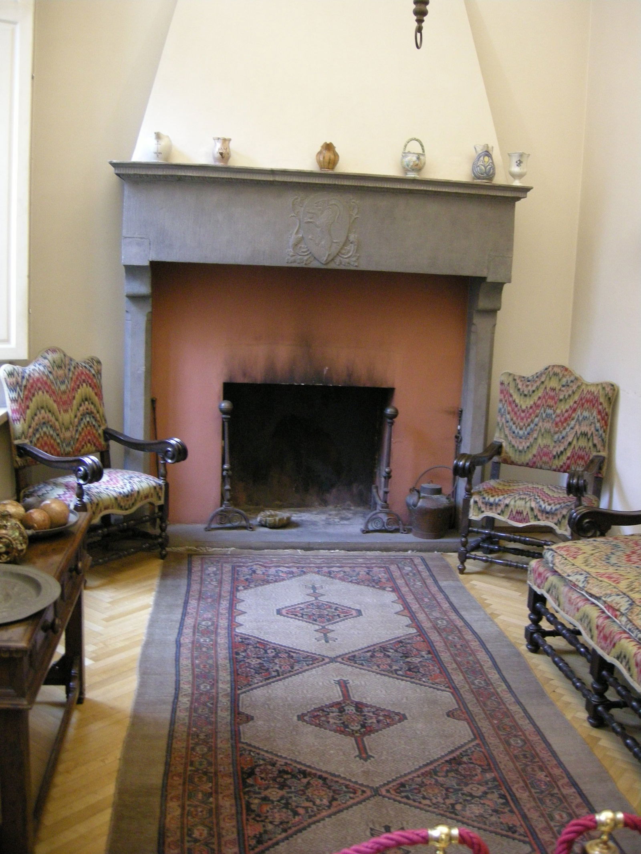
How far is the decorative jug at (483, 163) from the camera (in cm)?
494.4
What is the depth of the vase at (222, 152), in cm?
476.4
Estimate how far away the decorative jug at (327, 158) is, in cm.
483.4
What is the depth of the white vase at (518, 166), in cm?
497.5
